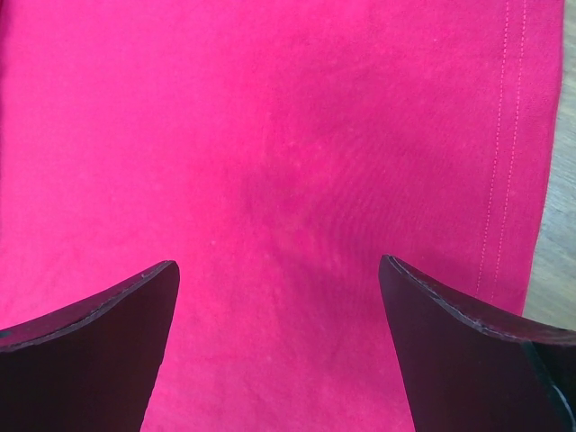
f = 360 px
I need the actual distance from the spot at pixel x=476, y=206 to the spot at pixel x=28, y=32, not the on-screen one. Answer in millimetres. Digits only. 328
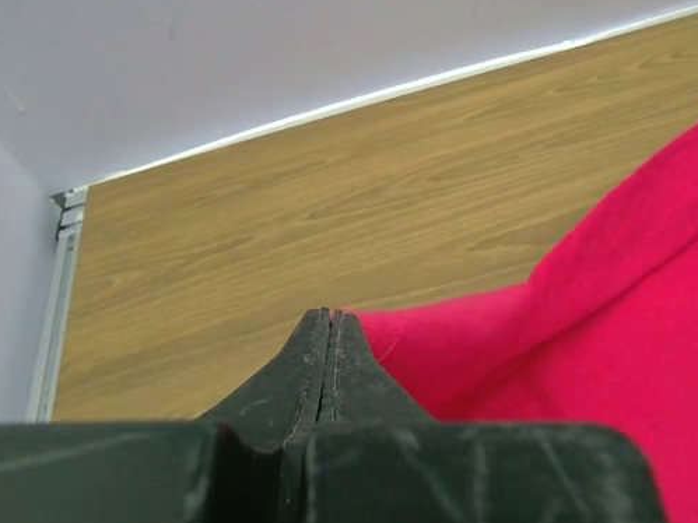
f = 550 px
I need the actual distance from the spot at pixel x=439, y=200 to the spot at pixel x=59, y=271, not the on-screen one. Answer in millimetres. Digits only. 383
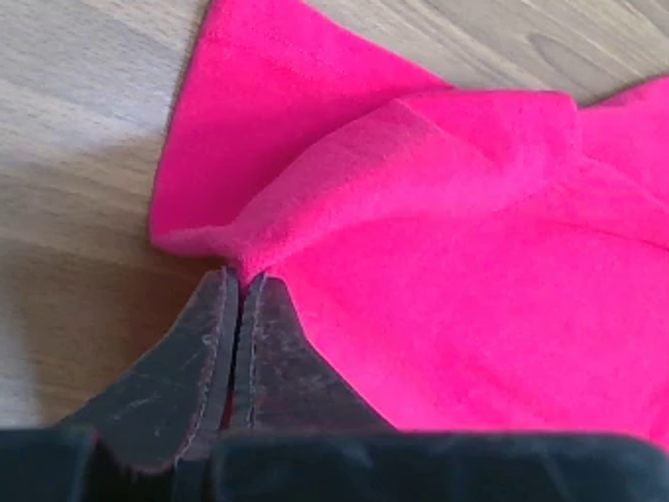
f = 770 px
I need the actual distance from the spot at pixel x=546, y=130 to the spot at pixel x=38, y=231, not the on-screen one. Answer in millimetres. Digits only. 191
